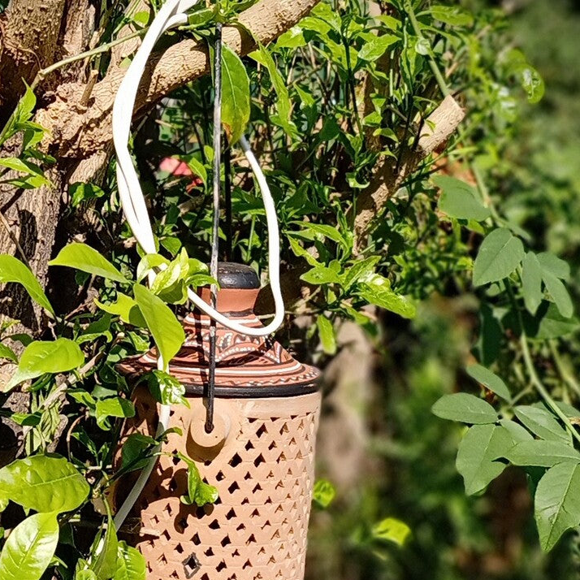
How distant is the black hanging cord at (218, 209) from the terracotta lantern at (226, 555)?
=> about 21.0cm
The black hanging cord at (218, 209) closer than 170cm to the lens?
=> yes
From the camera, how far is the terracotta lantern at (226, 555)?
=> about 91.3cm
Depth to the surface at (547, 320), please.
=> about 120.4cm
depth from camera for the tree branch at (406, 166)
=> about 100.8cm
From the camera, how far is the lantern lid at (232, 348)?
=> about 91.0cm
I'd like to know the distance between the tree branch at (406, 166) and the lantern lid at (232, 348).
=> about 20.1cm
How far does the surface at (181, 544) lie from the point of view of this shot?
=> about 91.3cm
